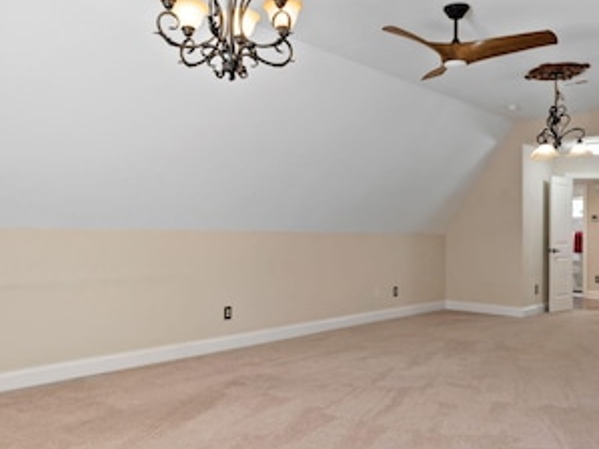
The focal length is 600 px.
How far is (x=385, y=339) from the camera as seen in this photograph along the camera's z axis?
20.5 ft

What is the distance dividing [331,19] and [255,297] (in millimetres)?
2943

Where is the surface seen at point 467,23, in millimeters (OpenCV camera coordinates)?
(1193, -1420, 4151)

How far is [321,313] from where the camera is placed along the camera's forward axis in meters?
6.79

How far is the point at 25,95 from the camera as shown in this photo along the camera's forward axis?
366cm

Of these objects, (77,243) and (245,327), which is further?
(245,327)

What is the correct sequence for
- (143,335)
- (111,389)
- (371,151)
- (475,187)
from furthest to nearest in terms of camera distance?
(475,187)
(371,151)
(143,335)
(111,389)

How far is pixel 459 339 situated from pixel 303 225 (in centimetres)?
207

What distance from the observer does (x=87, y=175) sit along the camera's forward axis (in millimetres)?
4340

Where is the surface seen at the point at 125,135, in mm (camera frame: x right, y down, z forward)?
(-1228, -633, 4270)

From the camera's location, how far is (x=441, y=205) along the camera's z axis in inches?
313

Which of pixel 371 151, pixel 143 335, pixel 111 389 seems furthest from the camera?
pixel 371 151

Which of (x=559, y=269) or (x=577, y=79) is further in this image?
(x=559, y=269)

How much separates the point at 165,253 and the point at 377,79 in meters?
2.45

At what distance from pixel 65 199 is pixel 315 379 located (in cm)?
230

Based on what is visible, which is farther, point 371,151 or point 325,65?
point 371,151

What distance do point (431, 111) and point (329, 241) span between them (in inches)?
73.2

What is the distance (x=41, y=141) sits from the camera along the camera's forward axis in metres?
3.94

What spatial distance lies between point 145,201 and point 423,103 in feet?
9.81

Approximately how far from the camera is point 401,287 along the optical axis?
7.93 m

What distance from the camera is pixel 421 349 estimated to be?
5747 mm

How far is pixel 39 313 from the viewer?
4450mm

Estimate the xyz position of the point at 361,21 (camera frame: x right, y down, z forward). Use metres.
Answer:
(0.45, -1.44, 4.19)
